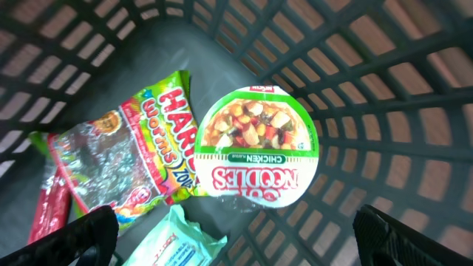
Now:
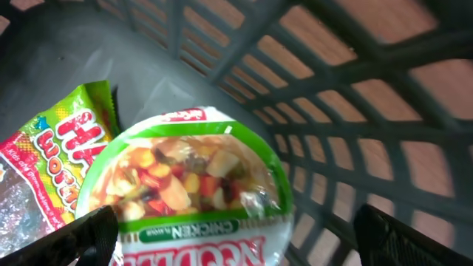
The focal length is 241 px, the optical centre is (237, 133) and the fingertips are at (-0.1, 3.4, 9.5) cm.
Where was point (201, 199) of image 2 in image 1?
[265, 140]
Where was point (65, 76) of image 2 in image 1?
[156, 66]
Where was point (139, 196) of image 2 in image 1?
[231, 133]
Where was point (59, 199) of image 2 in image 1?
[153, 146]
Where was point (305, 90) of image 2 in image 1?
[331, 82]
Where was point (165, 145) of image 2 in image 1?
[249, 104]
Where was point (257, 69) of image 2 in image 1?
[302, 69]
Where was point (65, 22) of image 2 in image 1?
[165, 29]
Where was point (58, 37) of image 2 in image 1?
[158, 39]
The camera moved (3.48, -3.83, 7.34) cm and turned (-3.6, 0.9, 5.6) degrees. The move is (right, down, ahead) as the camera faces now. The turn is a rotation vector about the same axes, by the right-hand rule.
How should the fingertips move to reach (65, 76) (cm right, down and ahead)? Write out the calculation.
Match in image 1: (156, 66)
Lens distortion: small
Without the rotation = (156, 66) rotated by (3.6, -0.9, -5.6) degrees = (143, 58)
Parallax in x = 143 − 65 = 78 px
Pixels from centre = 143 − 237 = -94 px
Depth = (focal length × move right − pixels from centre × move ahead) / parallax = (241 × 3.48 − (-94) × 7.34) / 78 = (838.68 − (-689.96)) / 78 = 1528.64 / 78 = 19.6 cm
Right of the camera ≈ -14.2 cm
Down from the camera ≈ -4.7 cm
Offset = (right, down, depth) − fingertips = (-14.2, -4.7, 19.6) − (-0.1, 3.4, 9.5) = (-14.1, -8.1, 10.1) cm
If I closed now, would that point be between the fingertips? no
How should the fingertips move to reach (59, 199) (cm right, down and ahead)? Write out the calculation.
Match in image 1: (153, 146)
Lens distortion: small
Without the rotation = (153, 146) rotated by (3.6, -0.9, -5.6) degrees = (150, 139)
Parallax in x = 150 − 59 = 91 px
Pixels from centre = 150 − 237 = -87 px
Depth = (focal length × move right − pixels from centre × move ahead) / parallax = (241 × 3.48 − (-87) × 7.34) / 91 = (838.68 − (-638.58)) / 91 = 1477.26 / 91 = 16.2 cm
Right of the camera ≈ -12.1 cm
Down from the camera ≈ 4.5 cm
Offset = (right, down, depth) − fingertips = (-12.1, 4.5, 16.2) − (-0.1, 3.4, 9.5) = (-12.0, 1.1, 6.7) cm
If I closed now, would that point be between the fingertips? no
